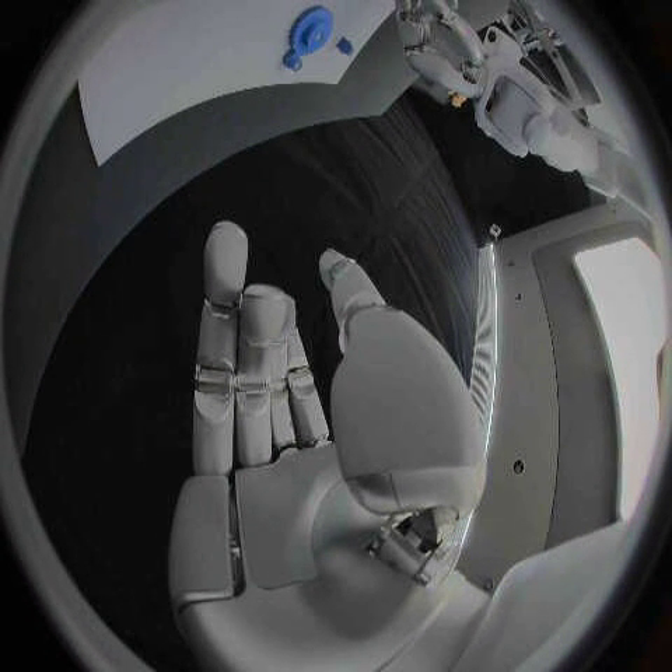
Operator: Could you work out the distance between the point at column 406, row 161 and the point at column 374, row 164, in centimetres? Round it.
Robot: Straight line: 54 cm.
Operator: Could you work out the distance between the point at column 377, row 129 and the point at column 366, row 167, in centimetres? Round it.
Robot: Straight line: 49 cm.
Operator: Could you work out the distance between the point at column 188, row 158 and the point at column 413, row 199, in centimetres? Round it.
Robot: Straight line: 148 cm.
Operator: What's the z-distance of the point at column 366, row 167 from the camera, in centimetres? Round it.
Robot: It's about 93 cm away.
Operator: Report the depth value at the point at column 188, row 158. (in centimetres) Round it.
Robot: 17 cm.
Operator: Which one is less deep in the scene, the point at column 413, row 199 or the point at column 374, row 164?
Robot: The point at column 374, row 164 is closest.
Operator: depth check: the point at column 431, row 213 vs the point at column 377, row 129, which is farther
Robot: Probably the point at column 431, row 213.
Operator: How far away from the viewer does the point at column 406, row 161 sit, in centimetres? Round it.
Robot: Maybe 125 cm.
